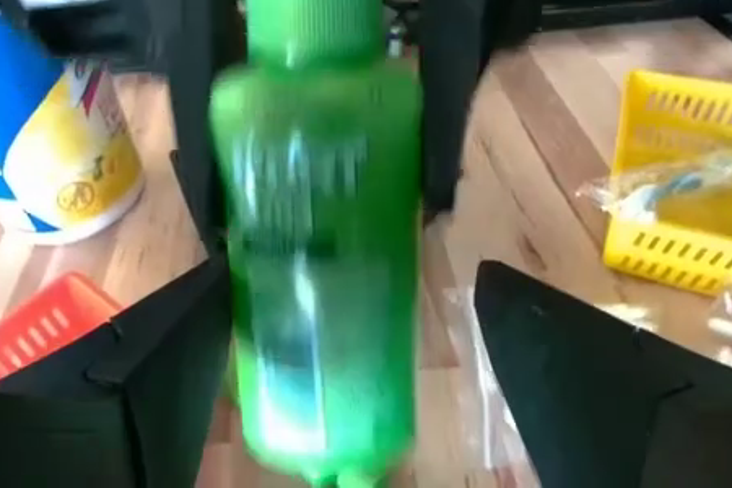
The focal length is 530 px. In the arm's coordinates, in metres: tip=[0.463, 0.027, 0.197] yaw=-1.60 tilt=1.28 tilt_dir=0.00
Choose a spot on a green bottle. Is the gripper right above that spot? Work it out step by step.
Green bottle: at (316, 108)
Where the gripper would land: (359, 291)
Error right in the image ≈ -0.005 m
Error up in the image ≈ -0.003 m
Image right, in the arm's axes = (cos(yaw), sin(yaw)) = (cos(-1.60), sin(-1.60)) = (-0.029, -1.000)
Image up, in the arm's axes = (-sin(yaw), cos(yaw)) = (1.000, -0.029)
Move = error right × image right + error up × image up = -0.005 × (-0.029, -1.000) + (-0.003) × (1.000, -0.029) = (-0.003, 0.005) m
New position = tip + move = (0.463, 0.027) + (-0.003, 0.005) = (0.460, 0.032) m
Distance to move = √((-0.003)² + 0.005²) = 0.006 m
Lined up (within 0.02 m)? 0.006 < 0.02, so yes
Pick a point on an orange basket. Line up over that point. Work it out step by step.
Orange basket: at (70, 308)
Where the gripper would land: (359, 291)
Error right in the image ≈ -0.149 m
Error up in the image ≈ 0.110 m, ignoring height (the point only appears below the landing spot because of the viewpoint)
Image right, in the arm's axes = (cos(yaw), sin(yaw)) = (cos(-1.60), sin(-1.60)) = (-0.029, -1.000)
Image up, in the arm's axes = (-sin(yaw), cos(yaw)) = (1.000, -0.029)
Move = error right × image right + error up × image up = -0.149 × (-0.029, -1.000) + 0.110 × (1.000, -0.029) = (0.114, 0.146) m
New position = tip + move = (0.463, 0.027) + (0.114, 0.146) = (0.577, 0.173) m
Distance to move = √(0.114² + 0.146²) = 0.185 m
Lined up before the move (within 0.02 m)? 0.185 ≥ 0.02, so no
